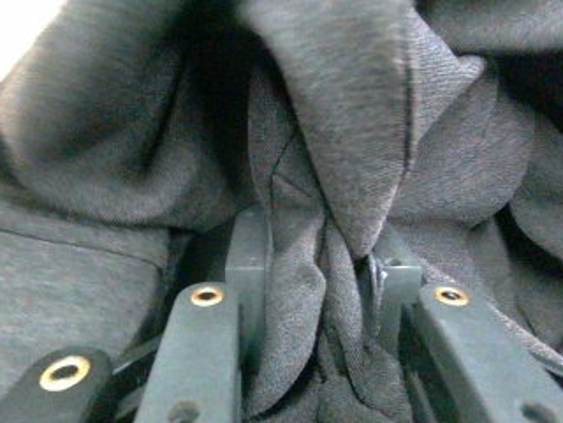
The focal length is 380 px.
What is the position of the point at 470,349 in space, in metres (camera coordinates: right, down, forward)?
(0.029, 0.021, 0.058)

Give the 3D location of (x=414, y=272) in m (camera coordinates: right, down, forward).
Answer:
(0.027, 0.012, 0.078)

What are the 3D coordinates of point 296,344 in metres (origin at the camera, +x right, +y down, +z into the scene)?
(0.003, 0.027, 0.077)

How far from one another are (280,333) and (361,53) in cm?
5.5

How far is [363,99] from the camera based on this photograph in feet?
0.226

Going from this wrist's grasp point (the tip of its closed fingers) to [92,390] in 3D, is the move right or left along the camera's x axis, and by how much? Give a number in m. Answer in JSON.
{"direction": "left", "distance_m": 0.033}

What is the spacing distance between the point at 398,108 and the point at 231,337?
4.9 centimetres

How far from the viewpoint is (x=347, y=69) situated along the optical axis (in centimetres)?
6.7

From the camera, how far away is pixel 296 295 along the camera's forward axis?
0.261 ft

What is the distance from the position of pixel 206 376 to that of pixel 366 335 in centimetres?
4.1

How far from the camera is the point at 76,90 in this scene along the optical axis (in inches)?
2.80

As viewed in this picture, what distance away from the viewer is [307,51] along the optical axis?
0.222 ft

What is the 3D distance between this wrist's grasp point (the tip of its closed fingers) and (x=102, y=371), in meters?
0.069

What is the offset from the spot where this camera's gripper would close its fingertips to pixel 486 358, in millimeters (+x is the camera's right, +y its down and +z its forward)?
(24, 14, -57)

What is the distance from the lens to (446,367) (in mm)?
58

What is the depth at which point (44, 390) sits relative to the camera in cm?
5.2

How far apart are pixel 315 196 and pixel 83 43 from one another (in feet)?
0.178

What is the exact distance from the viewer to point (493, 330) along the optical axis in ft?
0.206

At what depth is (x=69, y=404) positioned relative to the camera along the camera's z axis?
5.0 cm
